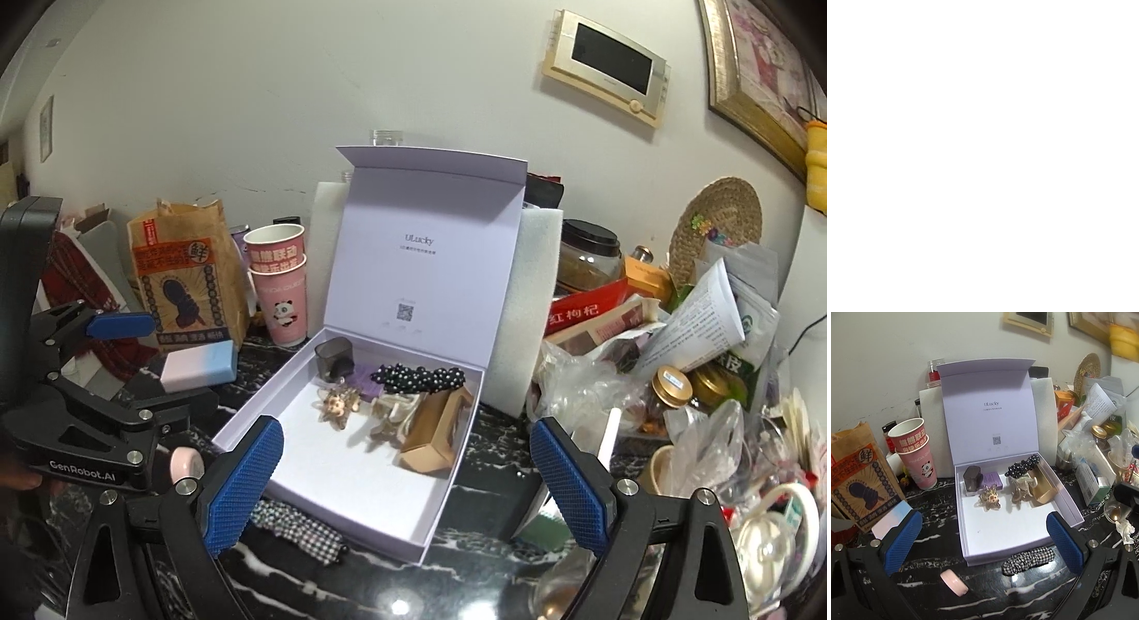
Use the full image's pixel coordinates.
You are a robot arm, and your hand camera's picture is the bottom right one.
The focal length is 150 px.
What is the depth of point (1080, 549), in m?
0.06
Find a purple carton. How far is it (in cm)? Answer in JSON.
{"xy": [993, 479], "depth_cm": 37.2}
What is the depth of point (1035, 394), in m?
0.34
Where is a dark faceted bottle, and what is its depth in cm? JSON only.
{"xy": [973, 480], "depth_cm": 32.6}
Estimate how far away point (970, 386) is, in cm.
31.9
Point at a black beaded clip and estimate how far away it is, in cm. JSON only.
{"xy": [1021, 467], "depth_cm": 31.1}
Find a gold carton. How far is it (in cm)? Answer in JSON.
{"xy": [1042, 490], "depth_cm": 30.2}
